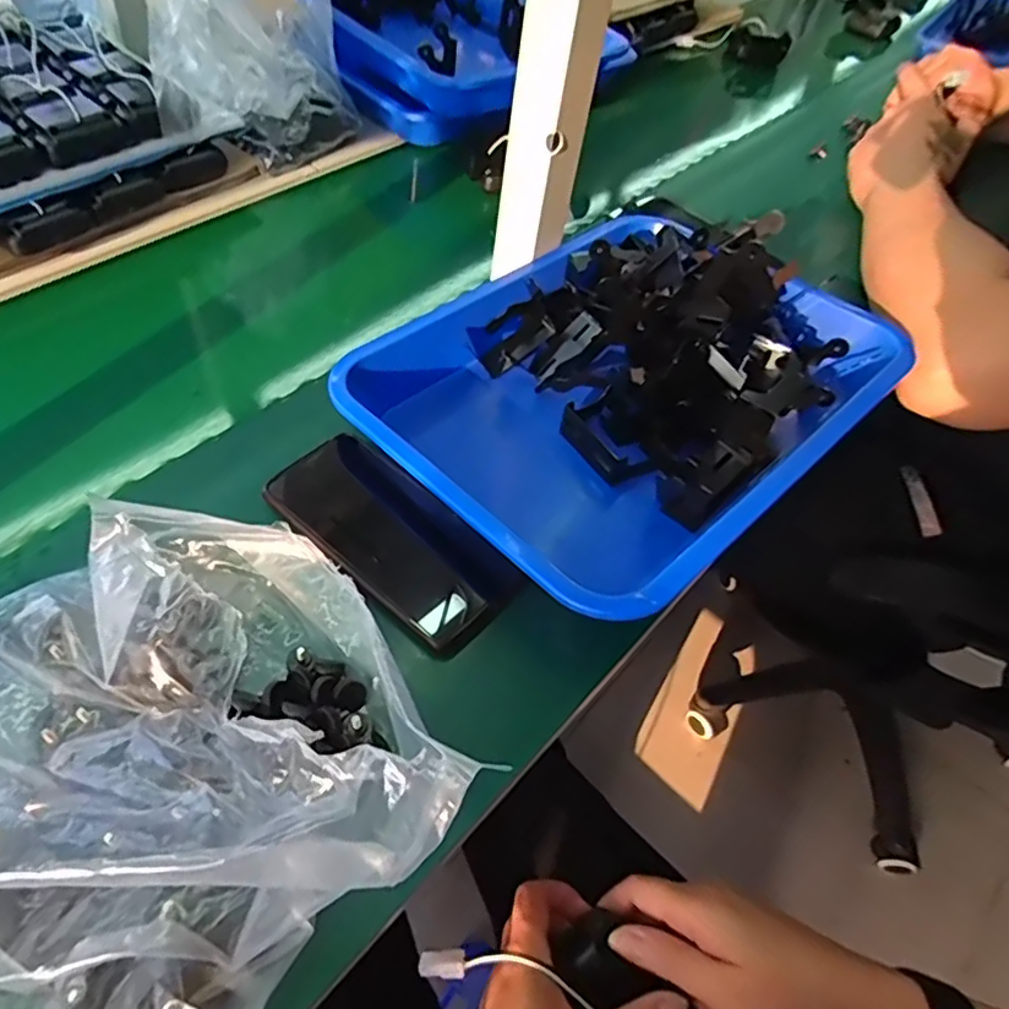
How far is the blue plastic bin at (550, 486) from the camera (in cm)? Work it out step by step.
Edge pixels: (512, 565), (804, 280)
Physical size ≈ 29.3 cm
Size in pixels = √((804 − 512)² + (565 − 280)²) = 408 px
Focal length ≈ 680 px
Distance = focal length × physical size / size in pixels = 680 × 29.3 / 408 = 48.8 cm
